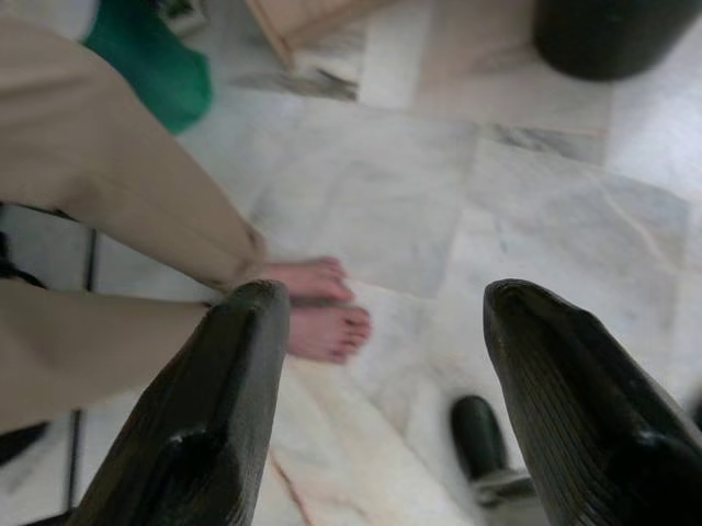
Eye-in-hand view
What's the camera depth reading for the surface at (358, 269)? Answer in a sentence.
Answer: In camera coordinates, the surface at (358, 269) has a depth of 75.8 cm.
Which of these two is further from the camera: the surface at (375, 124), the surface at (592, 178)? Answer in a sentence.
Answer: Between the surface at (375, 124) and the surface at (592, 178), the one lying at greater depth is the surface at (375, 124).
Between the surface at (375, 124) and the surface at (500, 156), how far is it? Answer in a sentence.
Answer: Measured in 3D, the distance from the surface at (500, 156) to the surface at (375, 124) is 23.5 cm.
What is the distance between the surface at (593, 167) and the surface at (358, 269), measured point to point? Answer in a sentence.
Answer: The segment joining the surface at (593, 167) and the surface at (358, 269) has a length of 41.6 cm.
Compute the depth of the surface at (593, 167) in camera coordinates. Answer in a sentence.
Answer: The distance from the camera to the surface at (593, 167) is 71.2 cm.
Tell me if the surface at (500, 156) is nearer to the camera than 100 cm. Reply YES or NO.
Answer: YES
